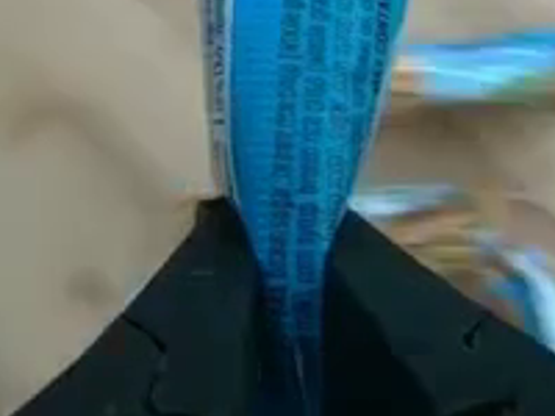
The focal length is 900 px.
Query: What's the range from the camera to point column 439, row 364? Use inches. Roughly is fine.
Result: About 3 in.
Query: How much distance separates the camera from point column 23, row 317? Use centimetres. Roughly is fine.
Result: About 35 cm.
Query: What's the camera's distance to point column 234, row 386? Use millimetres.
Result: About 66 mm.
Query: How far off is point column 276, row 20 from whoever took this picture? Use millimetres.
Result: About 88 mm.
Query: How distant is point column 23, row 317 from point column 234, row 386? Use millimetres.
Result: About 303 mm.
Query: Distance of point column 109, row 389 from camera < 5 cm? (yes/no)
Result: No.
